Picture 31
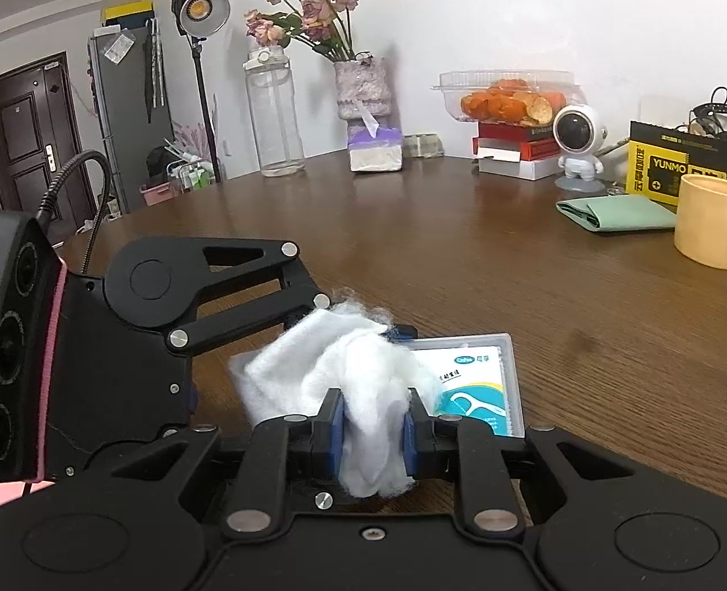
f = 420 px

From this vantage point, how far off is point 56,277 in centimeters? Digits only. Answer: 12.9
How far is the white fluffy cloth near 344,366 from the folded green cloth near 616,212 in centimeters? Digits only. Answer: 41.9
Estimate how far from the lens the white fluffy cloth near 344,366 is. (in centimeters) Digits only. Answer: 14.0
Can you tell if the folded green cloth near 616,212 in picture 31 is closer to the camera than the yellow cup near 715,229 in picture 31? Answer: No.
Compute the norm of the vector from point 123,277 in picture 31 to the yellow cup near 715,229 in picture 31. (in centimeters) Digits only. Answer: 46.8
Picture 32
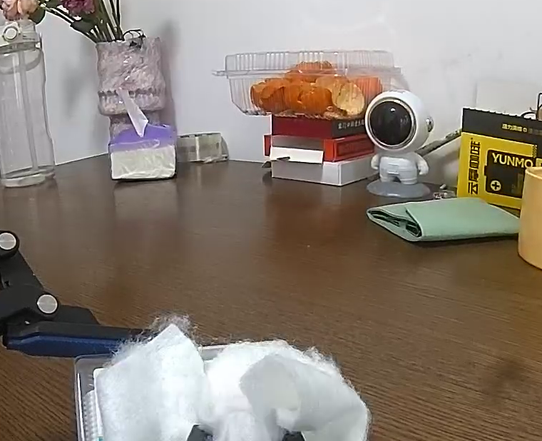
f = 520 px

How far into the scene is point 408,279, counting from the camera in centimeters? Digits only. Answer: 39.5
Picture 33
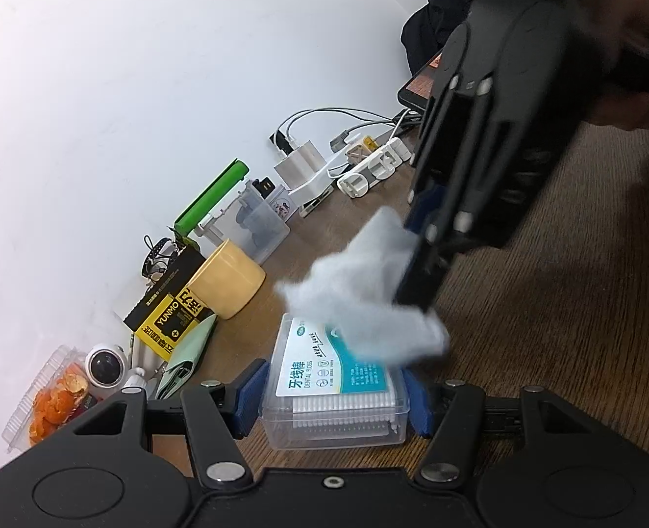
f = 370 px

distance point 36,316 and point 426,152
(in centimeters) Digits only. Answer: 75.7
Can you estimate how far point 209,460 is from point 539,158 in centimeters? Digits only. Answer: 10.7
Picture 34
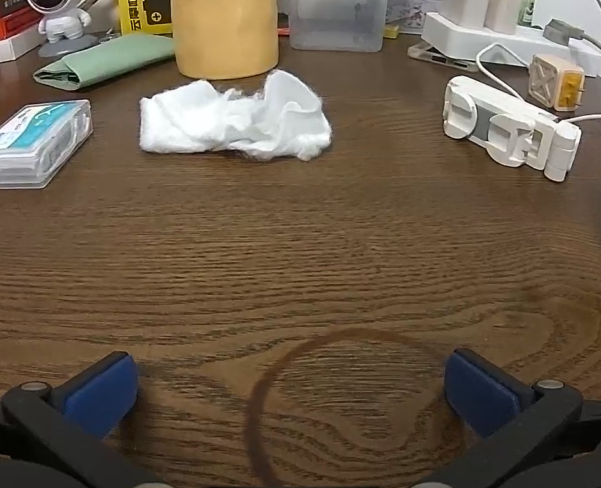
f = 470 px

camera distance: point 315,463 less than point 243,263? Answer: Yes.
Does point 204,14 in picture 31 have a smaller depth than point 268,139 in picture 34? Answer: No.
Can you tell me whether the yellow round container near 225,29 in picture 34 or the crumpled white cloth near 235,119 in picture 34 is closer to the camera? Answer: crumpled white cloth
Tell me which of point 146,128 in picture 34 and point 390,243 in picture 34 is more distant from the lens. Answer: point 146,128 in picture 34
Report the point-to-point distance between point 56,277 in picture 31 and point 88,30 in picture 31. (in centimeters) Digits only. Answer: 442.1
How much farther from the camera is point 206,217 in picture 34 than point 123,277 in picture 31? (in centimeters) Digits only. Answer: 7.7
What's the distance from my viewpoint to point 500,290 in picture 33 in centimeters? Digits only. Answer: 16.4
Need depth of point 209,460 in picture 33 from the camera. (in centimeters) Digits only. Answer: 6.3
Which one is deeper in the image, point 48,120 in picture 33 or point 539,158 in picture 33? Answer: point 48,120 in picture 33
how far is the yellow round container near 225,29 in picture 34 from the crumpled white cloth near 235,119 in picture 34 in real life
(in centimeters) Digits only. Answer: 14.0
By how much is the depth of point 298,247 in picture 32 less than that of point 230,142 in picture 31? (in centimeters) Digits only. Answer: 140.2
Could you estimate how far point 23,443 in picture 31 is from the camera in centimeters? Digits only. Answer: 9.9
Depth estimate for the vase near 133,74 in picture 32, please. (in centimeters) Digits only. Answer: 95.8
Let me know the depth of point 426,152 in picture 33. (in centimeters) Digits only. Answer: 15.6
